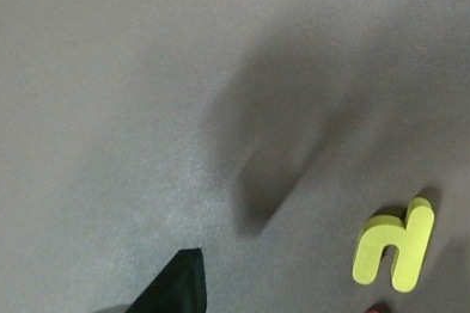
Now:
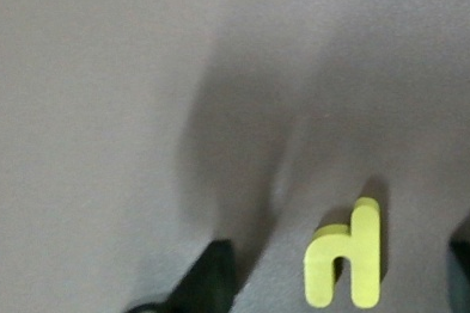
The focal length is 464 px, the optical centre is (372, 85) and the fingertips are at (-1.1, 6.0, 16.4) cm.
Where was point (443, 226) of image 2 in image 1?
out of view
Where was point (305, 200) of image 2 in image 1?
[365, 189]
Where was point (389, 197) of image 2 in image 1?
[441, 200]
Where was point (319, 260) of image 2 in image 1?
[372, 245]
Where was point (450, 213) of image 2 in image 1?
out of view
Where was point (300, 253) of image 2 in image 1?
[354, 235]
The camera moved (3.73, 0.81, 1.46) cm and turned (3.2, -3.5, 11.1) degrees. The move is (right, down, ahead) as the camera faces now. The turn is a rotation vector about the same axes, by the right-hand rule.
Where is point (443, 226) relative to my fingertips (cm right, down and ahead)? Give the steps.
Same point in image 1: out of view, so can't triangulate
Depth ≈ 14.6 cm
Right of the camera = (x - centre x) * depth / focal length = (443 - 372) * 14.6 / 464 = 2.2 cm
Down from the camera = (y - centre y) * depth / focal length = (226 - 85) * 14.6 / 464 = 4.4 cm
Offset = (right, down, depth) - fingertips = (2.2, 4.4, 14.6) - (-1.1, 6.0, 16.4) = (3.3, -1.6, -1.8) cm
Would the fingertips close on that exact spot? maybe
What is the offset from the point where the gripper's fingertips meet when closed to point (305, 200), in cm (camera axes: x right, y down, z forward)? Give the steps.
Same point in image 1: (365, 189)
Lens distortion: small
Without the rotation = (365, 189) rotated by (-3.2, 3.5, -11.1) degrees = (416, 213)
Disparity in x = 416 - 305 = 111 px
Pixels from centre = 416 - 372 = 44 px
Depth = (focal length * move right - pixels from centre * move ahead) / disparity = (464 * 3.73 - 44 * 1.46) / 111 = (1730.72 - 64.24) / 111 = 1666.48 / 111 = 15.0 cm
Right of the camera = (x - centre x) * depth / focal length = (305 - 372) * 15.0 / 464 = -2.2 cm
Down from the camera = (y - centre y) * depth / focal length = (200 - 85) * 15.0 / 464 = 3.7 cm
Offset = (right, down, depth) - fingertips = (-2.2, 3.7, 15.0) - (-1.1, 6.0, 16.4) = (-1.1, -2.3, -1.4) cm
Would the fingertips close on that exact spot? no
